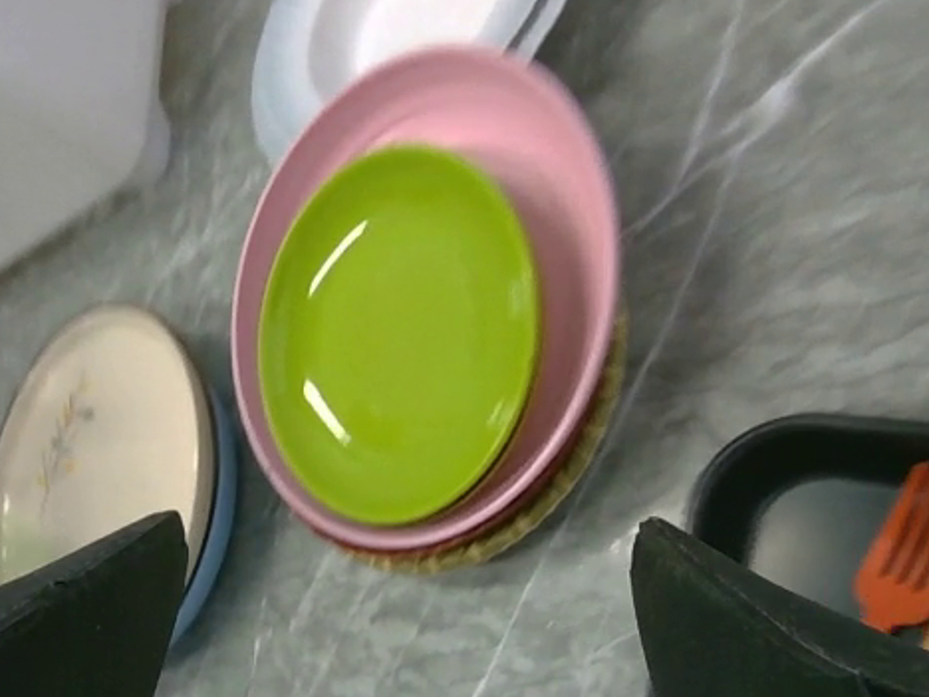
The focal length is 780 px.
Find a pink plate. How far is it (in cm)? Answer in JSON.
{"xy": [479, 104], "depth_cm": 30.4}
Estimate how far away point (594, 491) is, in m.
0.30
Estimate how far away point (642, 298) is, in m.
0.31
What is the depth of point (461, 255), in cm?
29.7
